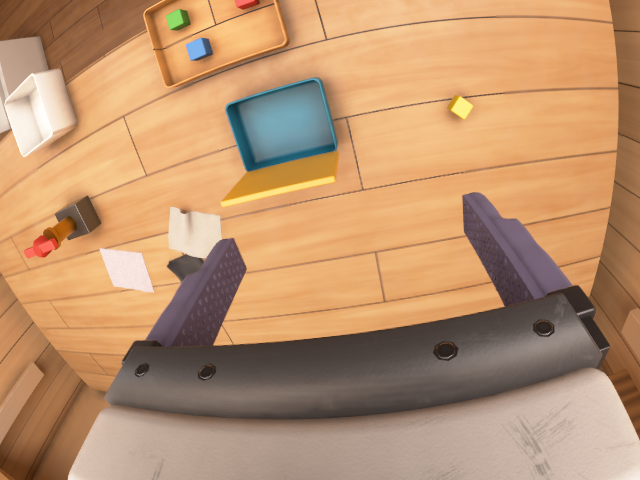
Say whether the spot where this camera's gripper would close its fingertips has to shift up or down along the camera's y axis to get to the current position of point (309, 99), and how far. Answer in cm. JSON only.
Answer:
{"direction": "up", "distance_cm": 20.2}

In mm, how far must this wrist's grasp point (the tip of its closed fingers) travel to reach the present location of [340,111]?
352

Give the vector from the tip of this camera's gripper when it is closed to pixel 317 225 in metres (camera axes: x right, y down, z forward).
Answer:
(-0.017, -0.022, 0.399)

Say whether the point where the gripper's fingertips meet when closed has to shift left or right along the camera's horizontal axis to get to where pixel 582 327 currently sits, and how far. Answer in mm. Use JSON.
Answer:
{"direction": "right", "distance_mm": 38}

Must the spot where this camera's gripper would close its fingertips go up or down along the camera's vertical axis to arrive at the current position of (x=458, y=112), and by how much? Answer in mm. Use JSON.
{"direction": "up", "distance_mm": 179}

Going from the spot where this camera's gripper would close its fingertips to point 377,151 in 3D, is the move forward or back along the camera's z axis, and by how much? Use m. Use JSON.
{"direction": "forward", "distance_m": 0.324}

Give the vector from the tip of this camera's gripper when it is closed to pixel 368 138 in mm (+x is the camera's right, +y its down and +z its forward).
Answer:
(60, -150, 315)

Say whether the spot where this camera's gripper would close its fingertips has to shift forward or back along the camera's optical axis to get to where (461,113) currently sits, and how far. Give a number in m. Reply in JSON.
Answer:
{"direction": "forward", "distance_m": 0.255}

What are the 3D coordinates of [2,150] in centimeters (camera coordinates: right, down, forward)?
(-80.2, -22.6, 51.3)

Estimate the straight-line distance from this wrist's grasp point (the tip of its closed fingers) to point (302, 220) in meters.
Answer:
0.400

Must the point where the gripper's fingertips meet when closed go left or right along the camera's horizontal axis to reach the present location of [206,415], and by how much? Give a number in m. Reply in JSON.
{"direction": "left", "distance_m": 0.036}

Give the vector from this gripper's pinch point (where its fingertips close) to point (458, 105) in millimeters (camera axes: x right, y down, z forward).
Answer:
(183, -188, 250)

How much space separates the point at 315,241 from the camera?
56.8cm

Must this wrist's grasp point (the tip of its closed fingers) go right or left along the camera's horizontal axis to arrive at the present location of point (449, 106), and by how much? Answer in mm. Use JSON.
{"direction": "right", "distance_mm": 176}

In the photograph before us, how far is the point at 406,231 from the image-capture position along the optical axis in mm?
542

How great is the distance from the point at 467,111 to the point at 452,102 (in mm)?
26

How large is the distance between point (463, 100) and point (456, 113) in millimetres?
22

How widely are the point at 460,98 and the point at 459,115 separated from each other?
0.99 inches

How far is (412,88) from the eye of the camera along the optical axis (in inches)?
16.59

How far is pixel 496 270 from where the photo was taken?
0.104m
